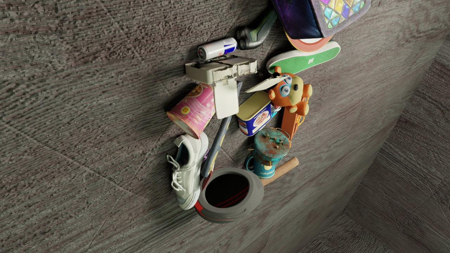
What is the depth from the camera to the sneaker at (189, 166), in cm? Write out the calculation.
Opposite edges: (202, 132), (188, 209)
Real span across the line of sight ≈ 20.8 cm
Span in the image = √((202 - 188)² + (209 - 132)²) = 78 px
Focal length ≈ 320 px
Distance from the camera = focal length · real span / span in the image = 320 · 20.8 / 78 = 85.3 cm
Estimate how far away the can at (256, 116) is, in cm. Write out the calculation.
Opposite edges: (239, 126), (270, 100)
Real span across the line of sight ≈ 12.3 cm
Span in the image = √((270 - 239)² + (126 - 100)²) = 40 px
Distance from the camera = focal length · real span / span in the image = 320 · 12.3 / 40 = 98.4 cm
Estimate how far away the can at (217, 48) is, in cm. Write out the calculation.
Opposite edges: (197, 54), (237, 42)
Real span across the line of sight ≈ 9.2 cm
Span in the image = √((237 - 197)² + (54 - 42)²) = 42 px
Distance from the camera = focal length · real span / span in the image = 320 · 9.2 / 42 = 70.1 cm
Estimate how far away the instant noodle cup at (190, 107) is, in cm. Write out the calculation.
Opposite edges: (173, 122), (212, 87)
Real span across the line of sight ≈ 12.2 cm
Span in the image = √((212 - 173)² + (122 - 87)²) = 52 px
Distance from the camera = focal length · real span / span in the image = 320 · 12.2 / 52 = 75.1 cm
